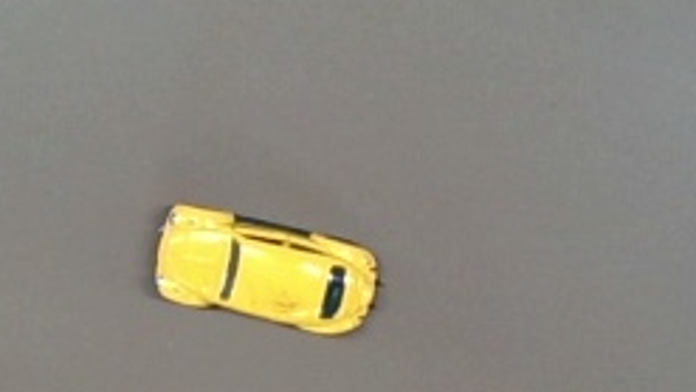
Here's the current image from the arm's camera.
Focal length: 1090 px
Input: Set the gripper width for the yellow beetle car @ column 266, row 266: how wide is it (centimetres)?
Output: 4 centimetres
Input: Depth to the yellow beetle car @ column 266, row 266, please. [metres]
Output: 0.51 metres
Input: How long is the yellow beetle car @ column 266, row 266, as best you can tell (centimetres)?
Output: 11 centimetres
